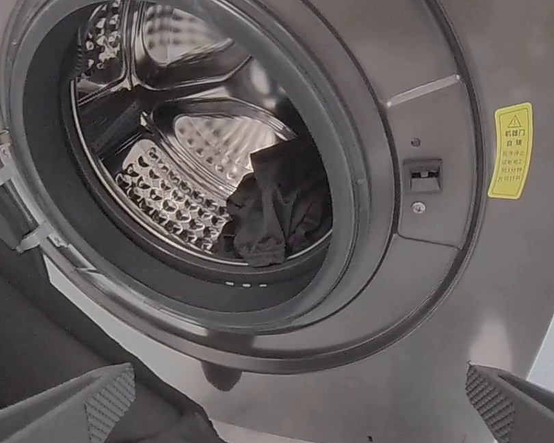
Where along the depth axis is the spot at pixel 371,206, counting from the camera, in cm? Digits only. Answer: 21.2
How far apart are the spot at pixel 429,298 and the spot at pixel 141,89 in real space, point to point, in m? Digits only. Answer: 0.544
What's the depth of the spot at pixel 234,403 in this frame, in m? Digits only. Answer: 0.479
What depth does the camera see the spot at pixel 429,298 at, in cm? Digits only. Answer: 24.0
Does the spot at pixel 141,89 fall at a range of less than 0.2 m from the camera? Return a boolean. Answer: False
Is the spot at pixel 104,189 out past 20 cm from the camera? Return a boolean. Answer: True
